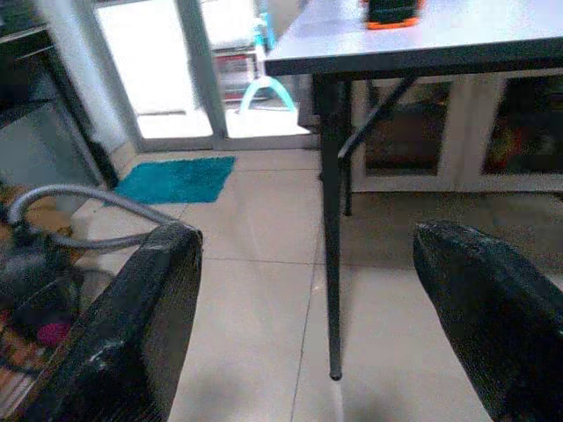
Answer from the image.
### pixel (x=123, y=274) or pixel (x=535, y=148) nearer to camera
Should be pixel (x=123, y=274).

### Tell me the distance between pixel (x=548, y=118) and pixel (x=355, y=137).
Somewhere around 74.3 cm.

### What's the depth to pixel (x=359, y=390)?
Depth: 79.3 cm.

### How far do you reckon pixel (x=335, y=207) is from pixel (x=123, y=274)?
Just about 50.0 cm.

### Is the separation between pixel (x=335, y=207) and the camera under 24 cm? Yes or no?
no

